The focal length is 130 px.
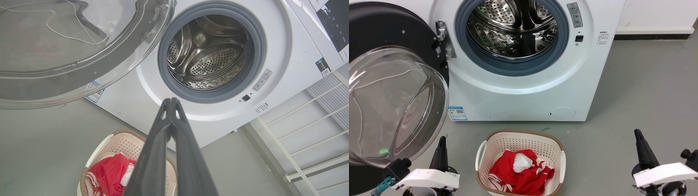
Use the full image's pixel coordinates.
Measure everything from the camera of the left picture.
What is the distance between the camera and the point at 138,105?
0.564 meters

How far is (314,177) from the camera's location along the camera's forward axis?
4.055 feet

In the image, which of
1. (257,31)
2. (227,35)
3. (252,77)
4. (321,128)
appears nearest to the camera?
(257,31)

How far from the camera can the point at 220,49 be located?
0.772 metres

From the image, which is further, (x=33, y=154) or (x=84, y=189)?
(x=33, y=154)

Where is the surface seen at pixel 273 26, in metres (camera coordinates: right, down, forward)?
(0.282, -0.192, 0.364)

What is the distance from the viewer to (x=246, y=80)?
46.7 centimetres

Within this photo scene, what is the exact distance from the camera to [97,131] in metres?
0.555

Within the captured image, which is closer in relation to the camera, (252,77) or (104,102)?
(252,77)

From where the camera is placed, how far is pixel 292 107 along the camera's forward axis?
58.43 inches

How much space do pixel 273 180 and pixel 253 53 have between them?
5.103 ft

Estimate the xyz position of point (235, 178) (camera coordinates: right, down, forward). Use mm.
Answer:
(455, 614, 961)

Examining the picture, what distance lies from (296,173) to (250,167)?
26.20 inches

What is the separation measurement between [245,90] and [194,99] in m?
0.188

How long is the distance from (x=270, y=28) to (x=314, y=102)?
1.563 metres

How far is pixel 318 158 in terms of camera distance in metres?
1.229

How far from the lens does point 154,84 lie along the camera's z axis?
52.0 cm

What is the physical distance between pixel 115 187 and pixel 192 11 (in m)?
0.569

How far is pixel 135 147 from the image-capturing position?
1.698 ft

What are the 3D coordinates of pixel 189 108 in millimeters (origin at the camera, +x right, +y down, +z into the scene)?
(64, 61, 561)

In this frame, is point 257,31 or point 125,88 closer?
point 257,31

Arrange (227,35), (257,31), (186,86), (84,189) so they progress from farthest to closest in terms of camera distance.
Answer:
(227,35) → (186,86) → (257,31) → (84,189)

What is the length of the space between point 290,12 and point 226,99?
32.1 cm
